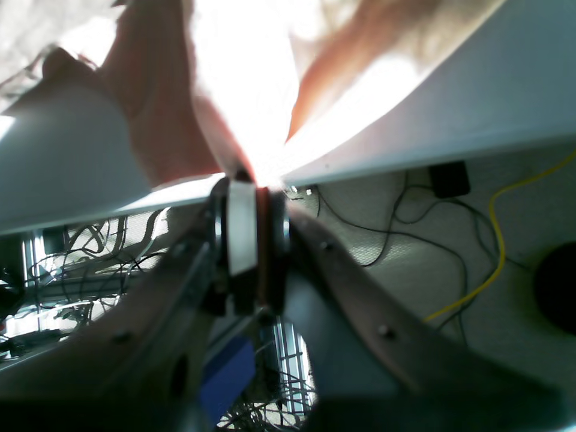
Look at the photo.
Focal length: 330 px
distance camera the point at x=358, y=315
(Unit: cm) 6.3 cm
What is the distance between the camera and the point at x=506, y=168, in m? 0.855 m
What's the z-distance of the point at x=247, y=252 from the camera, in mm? 95 mm
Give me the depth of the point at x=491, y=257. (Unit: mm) 856 mm
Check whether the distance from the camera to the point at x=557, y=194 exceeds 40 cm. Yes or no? yes
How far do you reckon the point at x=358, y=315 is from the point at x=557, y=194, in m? 1.000 m
